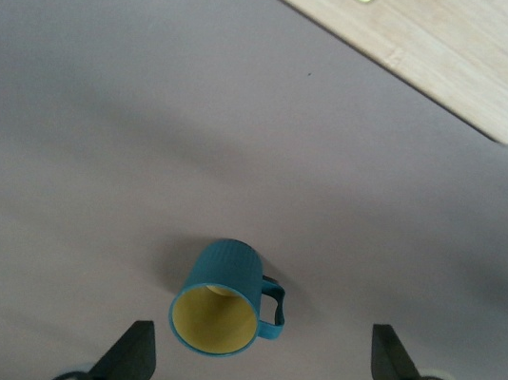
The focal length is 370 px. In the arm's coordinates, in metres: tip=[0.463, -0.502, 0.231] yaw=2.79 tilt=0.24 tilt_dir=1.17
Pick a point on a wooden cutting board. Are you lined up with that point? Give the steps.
Wooden cutting board: pixel (486, 44)
Going straight down, the gripper lands at: (279, 190)
Gap right in the picture ≈ 0.190 m
Gap up in the picture ≈ 0.139 m
Picture right, in the arm's axes = (cos(yaw), sin(yaw)) = (cos(2.79), sin(2.79)) = (-0.939, 0.344)
Picture up, in the arm's axes = (-sin(yaw), cos(yaw)) = (-0.344, -0.939)
Move = gap right · picture right + gap up · picture up = 0.190 · (-0.939, 0.344) + 0.139 · (-0.344, -0.939) = (-0.226, -0.065) m
New position = tip + move = (0.463, -0.502) + (-0.226, -0.065) = (0.237, -0.567) m
Length of the move = √((-0.226)² + (-0.065)²) = 0.235 m
Lined up (within 0.02 m)? 0.235 ≥ 0.02, so no
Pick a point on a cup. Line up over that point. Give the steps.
Cup: pixel (203, 328)
Going straight down, the gripper lands at: (279, 190)
Gap right in the picture ≈ -0.079 m
Gap up in the picture ≈ -0.123 m
Picture right, in the arm's axes = (cos(yaw), sin(yaw)) = (cos(2.79), sin(2.79)) = (-0.939, 0.344)
Picture up, in the arm's axes = (-sin(yaw), cos(yaw)) = (-0.344, -0.939)
Move = gap right · picture right + gap up · picture up = -0.079 · (-0.939, 0.344) + (-0.123) · (-0.344, -0.939) = (0.116, 0.088) m
New position = tip + move = (0.463, -0.502) + (0.116, 0.088) = (0.579, -0.414) m
Length of the move = √(0.116² + 0.088²) = 0.146 m
Lined up before the move (within 0.02 m)? 0.146 ≥ 0.02, so no
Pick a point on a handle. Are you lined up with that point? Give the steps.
Handle: pixel (272, 290)
Going straight down, the gripper lands at: (279, 190)
Gap right in the picture ≈ -0.011 m
Gap up in the picture ≈ -0.117 m
Picture right, in the arm's axes = (cos(yaw), sin(yaw)) = (cos(2.79), sin(2.79)) = (-0.939, 0.344)
Picture up, in the arm's axes = (-sin(yaw), cos(yaw)) = (-0.344, -0.939)
Move = gap right · picture right + gap up · picture up = -0.011 · (-0.939, 0.344) + (-0.117) · (-0.344, -0.939) = (0.051, 0.106) m
New position = tip + move = (0.463, -0.502) + (0.051, 0.106) = (0.514, -0.396) m
Length of the move = √(0.051² + 0.106²) = 0.118 m
Lined up (within 0.02 m)? 0.118 ≥ 0.02, so no
